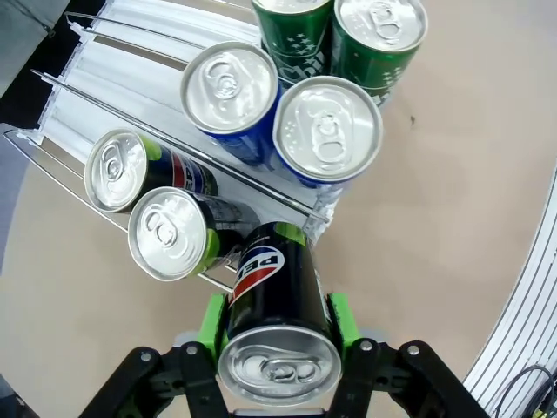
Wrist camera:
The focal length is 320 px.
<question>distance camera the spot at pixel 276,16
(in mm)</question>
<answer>It's roughly 151 mm from the lens.</answer>
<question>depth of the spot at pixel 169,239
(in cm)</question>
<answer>16.8 cm from the camera.</answer>
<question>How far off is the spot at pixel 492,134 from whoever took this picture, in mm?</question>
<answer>269 mm or so.</answer>
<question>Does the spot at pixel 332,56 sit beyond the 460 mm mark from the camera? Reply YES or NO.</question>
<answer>NO</answer>
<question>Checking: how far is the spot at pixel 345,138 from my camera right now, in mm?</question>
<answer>Approximately 143 mm.</answer>
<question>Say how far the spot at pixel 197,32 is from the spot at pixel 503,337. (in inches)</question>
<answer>Approximately 24.1 in.</answer>
